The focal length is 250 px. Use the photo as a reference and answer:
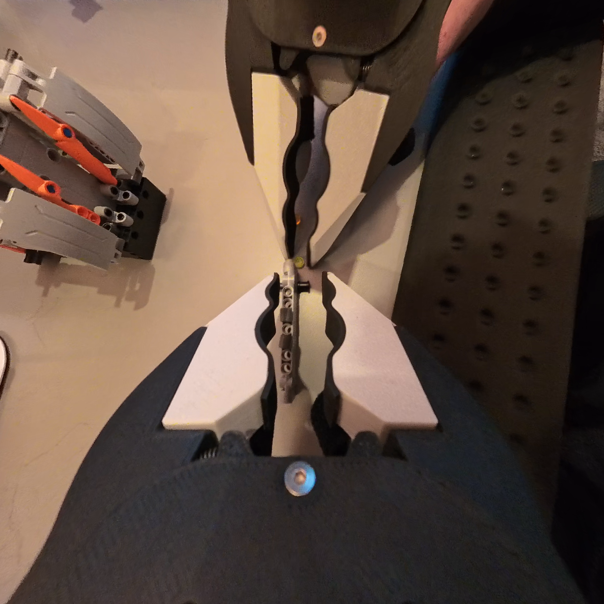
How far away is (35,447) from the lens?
0.606 feet

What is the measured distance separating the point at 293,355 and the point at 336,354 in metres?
0.081

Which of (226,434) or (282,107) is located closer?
(226,434)

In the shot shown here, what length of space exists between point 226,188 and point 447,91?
181 mm

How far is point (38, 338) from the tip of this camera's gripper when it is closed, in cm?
21.8

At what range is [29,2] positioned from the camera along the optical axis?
0.876 ft

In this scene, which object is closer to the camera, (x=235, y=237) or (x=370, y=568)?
(x=370, y=568)

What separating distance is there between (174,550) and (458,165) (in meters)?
0.222

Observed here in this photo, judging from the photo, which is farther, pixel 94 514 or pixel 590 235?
pixel 590 235

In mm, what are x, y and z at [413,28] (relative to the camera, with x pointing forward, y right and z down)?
(93, 41, -101)

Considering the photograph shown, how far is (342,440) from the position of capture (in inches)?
6.48

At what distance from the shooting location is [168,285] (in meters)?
0.197

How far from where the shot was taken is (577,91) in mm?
169

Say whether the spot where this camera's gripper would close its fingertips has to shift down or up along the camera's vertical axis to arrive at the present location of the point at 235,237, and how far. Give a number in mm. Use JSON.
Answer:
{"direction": "up", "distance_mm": 35}

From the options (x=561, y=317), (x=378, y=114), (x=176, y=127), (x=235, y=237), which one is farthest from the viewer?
(x=176, y=127)

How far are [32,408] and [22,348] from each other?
0.048 meters

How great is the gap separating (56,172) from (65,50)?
0.225m

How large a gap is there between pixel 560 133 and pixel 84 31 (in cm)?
42.5

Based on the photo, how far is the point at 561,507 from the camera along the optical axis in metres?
0.137

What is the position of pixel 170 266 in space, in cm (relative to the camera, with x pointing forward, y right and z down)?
(19.9, -10.3, -2.8)

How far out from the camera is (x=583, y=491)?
0.438 feet

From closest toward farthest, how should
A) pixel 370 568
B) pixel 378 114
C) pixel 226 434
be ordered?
pixel 370 568 < pixel 226 434 < pixel 378 114

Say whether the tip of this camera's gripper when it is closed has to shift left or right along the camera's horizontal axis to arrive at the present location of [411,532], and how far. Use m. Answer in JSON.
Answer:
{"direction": "right", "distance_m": 0.018}

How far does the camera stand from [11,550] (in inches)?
6.84

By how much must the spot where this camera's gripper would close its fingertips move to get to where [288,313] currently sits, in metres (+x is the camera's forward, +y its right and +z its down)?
(0.006, -0.008, 0.022)

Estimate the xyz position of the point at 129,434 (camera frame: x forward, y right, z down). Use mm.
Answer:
(60, -41, 31)

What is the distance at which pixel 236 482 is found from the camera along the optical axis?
0.159 ft
